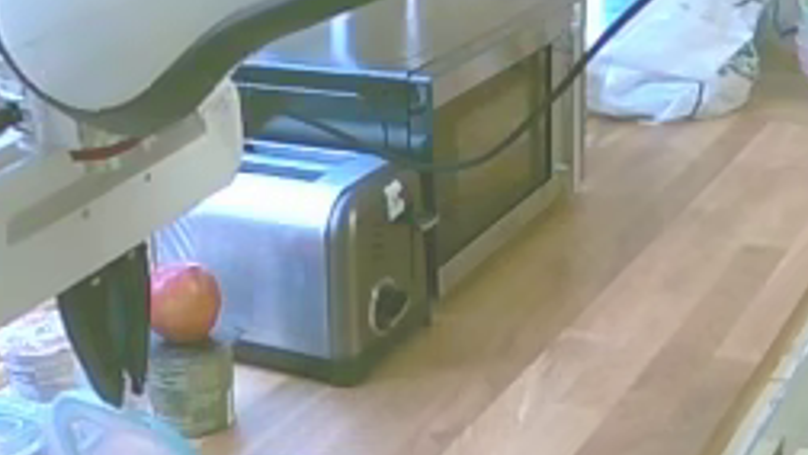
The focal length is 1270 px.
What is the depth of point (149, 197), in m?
0.65
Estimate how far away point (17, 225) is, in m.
0.58
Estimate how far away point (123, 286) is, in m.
0.67
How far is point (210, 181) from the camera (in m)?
0.69
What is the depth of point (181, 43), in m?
0.43
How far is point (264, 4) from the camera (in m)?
0.41
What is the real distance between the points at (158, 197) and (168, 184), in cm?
0.9
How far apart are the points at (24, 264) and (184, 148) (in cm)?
11.4
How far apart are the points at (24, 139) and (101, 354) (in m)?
0.14
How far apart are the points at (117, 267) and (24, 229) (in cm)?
7.9
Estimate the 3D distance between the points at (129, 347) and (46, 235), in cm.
10.9
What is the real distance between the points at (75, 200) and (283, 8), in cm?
23.1
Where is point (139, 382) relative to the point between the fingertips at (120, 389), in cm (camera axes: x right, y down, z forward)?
1.2, -0.4, -0.5
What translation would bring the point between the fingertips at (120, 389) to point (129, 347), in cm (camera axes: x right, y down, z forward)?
1.0, -2.3, -2.4
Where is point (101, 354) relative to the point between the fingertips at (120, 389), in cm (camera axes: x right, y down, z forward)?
-0.4, -1.9, -3.5
